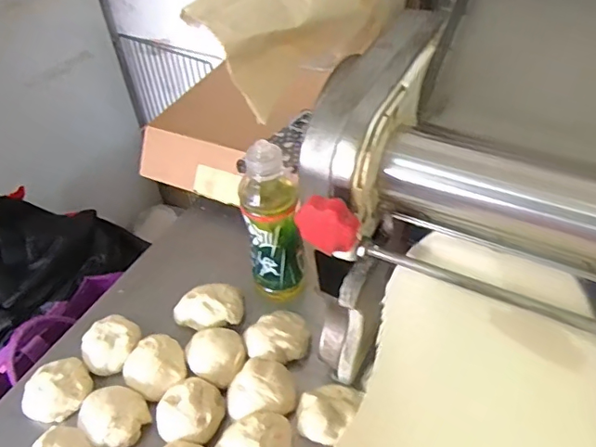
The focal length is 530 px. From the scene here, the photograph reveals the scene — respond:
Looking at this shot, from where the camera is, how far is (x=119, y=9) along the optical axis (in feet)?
3.96

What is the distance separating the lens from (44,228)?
107.3 cm

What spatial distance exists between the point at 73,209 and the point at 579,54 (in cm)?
115.3

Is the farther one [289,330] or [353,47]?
[289,330]

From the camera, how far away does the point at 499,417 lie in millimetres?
347

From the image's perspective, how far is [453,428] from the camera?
1.130 ft

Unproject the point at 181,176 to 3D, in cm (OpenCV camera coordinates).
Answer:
(-20.1, -8.1, 90.5)

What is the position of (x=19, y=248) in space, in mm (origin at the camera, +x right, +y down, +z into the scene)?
(-563, 50, 1051)

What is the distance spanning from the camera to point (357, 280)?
1.597ft

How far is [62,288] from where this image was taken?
1.05m

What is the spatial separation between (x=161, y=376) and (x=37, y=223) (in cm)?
63.4

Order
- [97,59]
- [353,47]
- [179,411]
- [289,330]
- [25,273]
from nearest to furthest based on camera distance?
[353,47] → [179,411] → [289,330] → [25,273] → [97,59]

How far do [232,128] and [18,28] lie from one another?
0.51 metres

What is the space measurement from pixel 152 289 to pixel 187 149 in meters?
0.28

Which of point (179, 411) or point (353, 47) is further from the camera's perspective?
point (179, 411)

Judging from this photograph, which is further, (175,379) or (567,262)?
(175,379)

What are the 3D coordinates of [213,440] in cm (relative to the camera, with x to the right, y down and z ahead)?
(-9.0, 23.0, 56.2)

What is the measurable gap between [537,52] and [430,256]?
189mm

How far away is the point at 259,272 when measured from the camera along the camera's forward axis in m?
0.68

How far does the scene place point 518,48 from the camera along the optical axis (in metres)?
0.45

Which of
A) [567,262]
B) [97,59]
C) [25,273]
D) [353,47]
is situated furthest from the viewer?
[97,59]

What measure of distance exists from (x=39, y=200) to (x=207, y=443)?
2.864 feet

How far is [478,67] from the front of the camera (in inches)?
17.74
